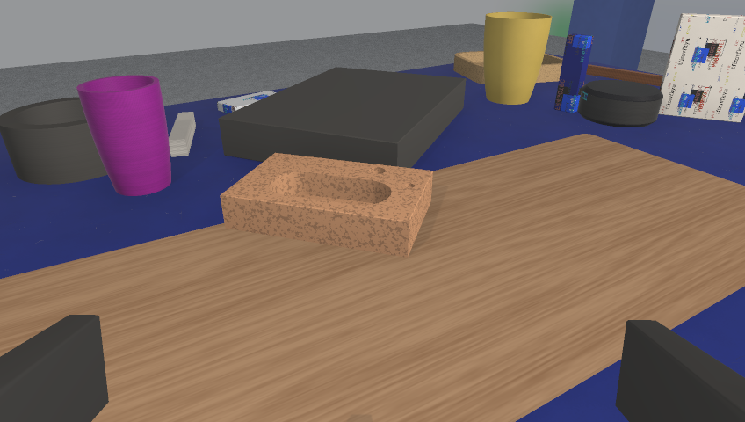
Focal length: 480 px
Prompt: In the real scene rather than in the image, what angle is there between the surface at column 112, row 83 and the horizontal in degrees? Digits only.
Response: 89

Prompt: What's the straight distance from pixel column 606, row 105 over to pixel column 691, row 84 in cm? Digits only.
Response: 11.4

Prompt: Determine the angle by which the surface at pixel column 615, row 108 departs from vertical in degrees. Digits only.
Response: 0

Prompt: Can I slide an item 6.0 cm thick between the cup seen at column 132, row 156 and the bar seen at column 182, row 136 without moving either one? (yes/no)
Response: No.

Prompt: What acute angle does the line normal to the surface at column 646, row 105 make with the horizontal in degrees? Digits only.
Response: 0

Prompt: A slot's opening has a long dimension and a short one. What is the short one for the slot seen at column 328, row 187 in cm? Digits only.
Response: 3.9

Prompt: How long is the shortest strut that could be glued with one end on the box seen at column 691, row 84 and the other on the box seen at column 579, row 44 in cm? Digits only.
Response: 8.8

